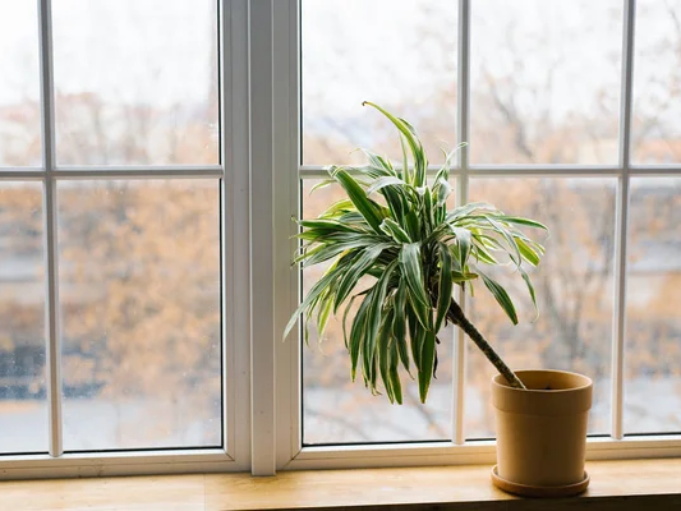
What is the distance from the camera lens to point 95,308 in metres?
2.23

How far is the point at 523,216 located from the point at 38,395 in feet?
4.30

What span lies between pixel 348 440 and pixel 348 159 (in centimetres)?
73

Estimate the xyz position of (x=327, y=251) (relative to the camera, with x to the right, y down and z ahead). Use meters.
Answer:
(-0.03, -0.01, 1.97)

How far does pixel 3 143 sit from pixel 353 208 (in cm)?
87

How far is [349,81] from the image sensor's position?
7.38ft

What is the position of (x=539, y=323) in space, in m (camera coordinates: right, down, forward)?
(0.52, 0.18, 2.35)

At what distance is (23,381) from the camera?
2237 mm

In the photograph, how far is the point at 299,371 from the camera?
2285 mm

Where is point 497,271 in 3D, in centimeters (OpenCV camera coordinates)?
(40, 4, 231)

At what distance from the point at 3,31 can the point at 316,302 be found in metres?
1.01

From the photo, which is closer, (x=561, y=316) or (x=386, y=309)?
(x=386, y=309)

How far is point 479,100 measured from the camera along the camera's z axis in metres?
2.28

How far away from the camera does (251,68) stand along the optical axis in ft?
7.01

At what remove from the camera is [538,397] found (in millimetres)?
2025

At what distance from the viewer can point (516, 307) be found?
2.33 metres

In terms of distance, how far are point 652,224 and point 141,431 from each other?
56.4 inches

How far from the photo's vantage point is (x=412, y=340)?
193cm

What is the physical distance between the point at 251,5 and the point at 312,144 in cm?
37

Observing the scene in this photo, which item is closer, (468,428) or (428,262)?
(428,262)
